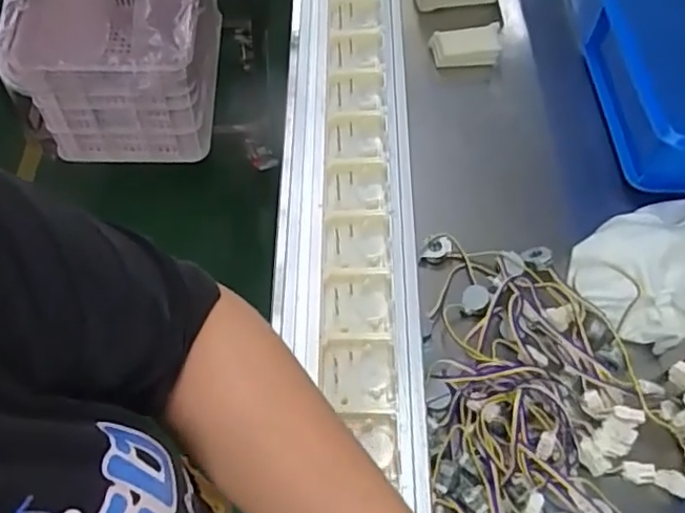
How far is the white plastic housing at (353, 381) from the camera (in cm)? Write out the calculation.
Opposite edges: (320, 377), (395, 377)
Actual span ≈ 5.1 cm
Span in the image = 395 - 320 = 75 px
Focal length ≈ 630 px
Distance = focal length · actual span / span in the image = 630 · 5.1 / 75 = 42.8 cm
